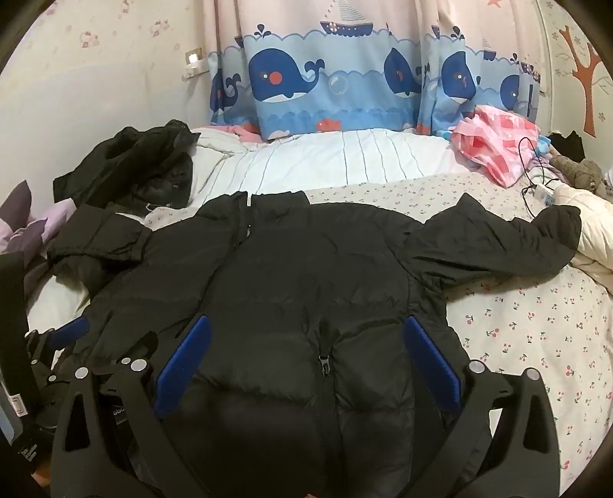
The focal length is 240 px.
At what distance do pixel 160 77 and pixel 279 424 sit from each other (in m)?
1.390

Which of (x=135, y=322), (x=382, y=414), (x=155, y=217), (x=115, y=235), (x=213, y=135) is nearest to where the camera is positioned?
(x=382, y=414)

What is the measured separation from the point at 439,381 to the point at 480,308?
0.248 m

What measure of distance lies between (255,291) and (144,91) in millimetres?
1267

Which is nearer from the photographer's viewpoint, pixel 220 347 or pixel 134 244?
pixel 220 347

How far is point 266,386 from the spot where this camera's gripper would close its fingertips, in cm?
8.9

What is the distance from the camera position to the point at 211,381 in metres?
0.166

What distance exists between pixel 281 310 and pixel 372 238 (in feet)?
0.506

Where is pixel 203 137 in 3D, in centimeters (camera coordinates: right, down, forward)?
(-36.2, -40.1, 72.3)

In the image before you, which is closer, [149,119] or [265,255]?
[265,255]

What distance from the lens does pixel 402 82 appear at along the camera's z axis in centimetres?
73.1

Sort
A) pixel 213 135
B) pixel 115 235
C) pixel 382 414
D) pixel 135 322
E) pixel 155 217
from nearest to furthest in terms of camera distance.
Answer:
pixel 382 414 → pixel 135 322 → pixel 115 235 → pixel 155 217 → pixel 213 135

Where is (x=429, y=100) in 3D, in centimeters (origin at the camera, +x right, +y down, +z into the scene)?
(46.8, -55.7, 65.9)

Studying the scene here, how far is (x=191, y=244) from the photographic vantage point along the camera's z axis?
34.9 centimetres

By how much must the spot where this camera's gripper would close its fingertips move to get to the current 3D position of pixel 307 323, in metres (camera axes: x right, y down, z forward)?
(0.002, 0.031, 0.080)

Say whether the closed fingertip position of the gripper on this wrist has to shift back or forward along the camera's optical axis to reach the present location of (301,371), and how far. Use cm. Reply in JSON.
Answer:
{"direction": "forward", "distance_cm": 4.8}

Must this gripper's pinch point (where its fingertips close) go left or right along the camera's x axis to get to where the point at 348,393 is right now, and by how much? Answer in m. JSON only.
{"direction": "right", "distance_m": 0.036}

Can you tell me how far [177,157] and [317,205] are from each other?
19.53 inches

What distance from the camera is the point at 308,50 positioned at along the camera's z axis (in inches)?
25.76

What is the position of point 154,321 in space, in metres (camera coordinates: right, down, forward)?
(-0.175, 0.084, 0.226)

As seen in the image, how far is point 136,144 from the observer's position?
46.3 cm

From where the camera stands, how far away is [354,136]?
739 millimetres

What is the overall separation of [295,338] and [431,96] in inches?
36.31

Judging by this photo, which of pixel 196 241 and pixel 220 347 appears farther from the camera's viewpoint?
pixel 196 241

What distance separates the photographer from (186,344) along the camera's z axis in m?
0.084

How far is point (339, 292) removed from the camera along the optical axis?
23.7cm

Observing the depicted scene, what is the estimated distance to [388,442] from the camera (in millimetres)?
134
